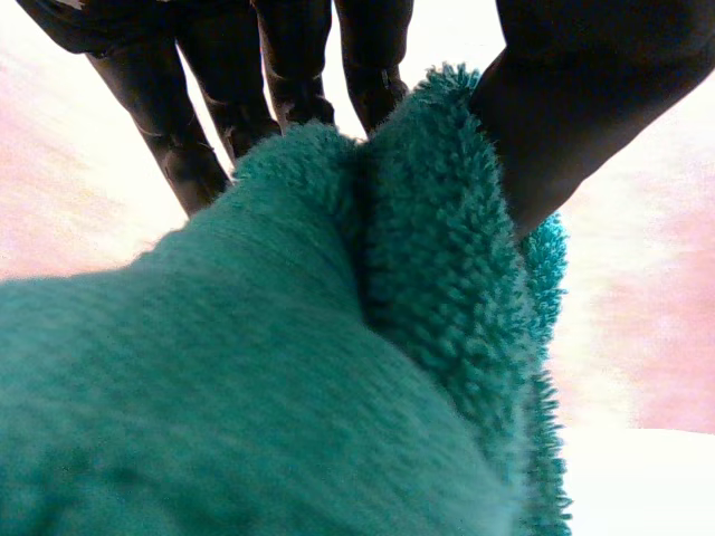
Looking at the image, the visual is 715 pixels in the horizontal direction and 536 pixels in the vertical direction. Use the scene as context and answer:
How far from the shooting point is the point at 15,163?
52.1 centimetres

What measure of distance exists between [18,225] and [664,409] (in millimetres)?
1126

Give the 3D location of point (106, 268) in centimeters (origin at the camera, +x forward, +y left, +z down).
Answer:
(53.6, 31.0, -0.4)

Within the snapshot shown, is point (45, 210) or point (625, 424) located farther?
point (625, 424)

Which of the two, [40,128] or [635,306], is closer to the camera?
[40,128]

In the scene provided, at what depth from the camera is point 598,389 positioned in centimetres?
81.5

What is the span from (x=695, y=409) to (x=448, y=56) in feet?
2.909

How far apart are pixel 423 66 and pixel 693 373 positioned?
2.800 ft

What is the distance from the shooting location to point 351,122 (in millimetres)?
720

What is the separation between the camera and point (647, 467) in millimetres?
665

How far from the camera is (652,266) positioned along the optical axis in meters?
0.950

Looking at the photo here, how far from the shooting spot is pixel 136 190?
56.9 centimetres

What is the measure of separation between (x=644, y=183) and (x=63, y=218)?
1.125 m

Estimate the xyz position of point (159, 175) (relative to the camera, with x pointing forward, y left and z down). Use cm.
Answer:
(58.3, 26.6, -12.8)

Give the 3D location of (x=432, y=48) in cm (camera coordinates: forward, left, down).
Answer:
(83.5, -14.2, -42.8)

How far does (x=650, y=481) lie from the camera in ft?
2.034

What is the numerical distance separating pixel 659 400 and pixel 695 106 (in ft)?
2.626

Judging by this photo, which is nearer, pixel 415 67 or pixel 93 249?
pixel 93 249

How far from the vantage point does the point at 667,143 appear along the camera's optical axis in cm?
106.5

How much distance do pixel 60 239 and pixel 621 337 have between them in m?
0.963

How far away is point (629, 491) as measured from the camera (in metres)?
0.607
